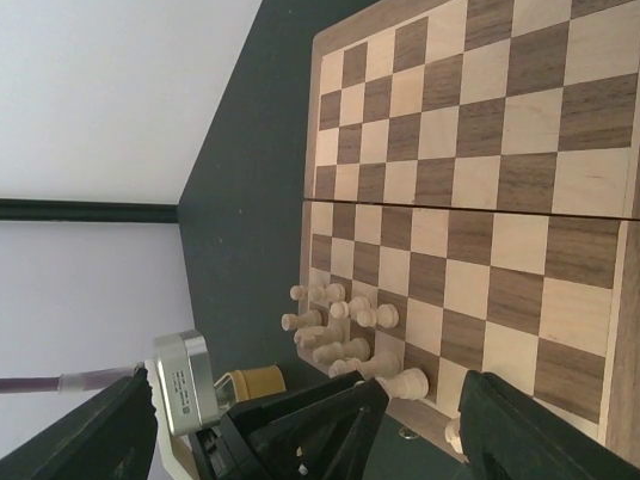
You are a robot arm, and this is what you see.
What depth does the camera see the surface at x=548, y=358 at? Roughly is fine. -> 22 cm
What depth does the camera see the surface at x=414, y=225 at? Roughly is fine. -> 30 cm
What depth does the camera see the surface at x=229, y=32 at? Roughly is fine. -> 63 cm
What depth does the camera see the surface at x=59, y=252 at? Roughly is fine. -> 81 cm
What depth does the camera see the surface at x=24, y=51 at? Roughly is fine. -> 57 cm
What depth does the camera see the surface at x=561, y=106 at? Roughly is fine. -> 22 cm
